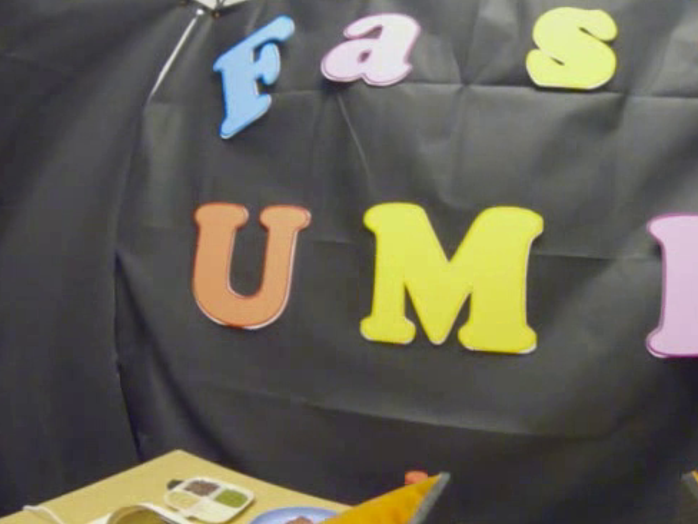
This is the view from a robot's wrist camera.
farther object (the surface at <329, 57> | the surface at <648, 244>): the surface at <329, 57>
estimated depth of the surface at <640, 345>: 70.3 cm
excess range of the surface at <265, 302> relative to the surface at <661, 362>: 37.8 cm
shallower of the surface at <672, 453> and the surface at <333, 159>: the surface at <672, 453>
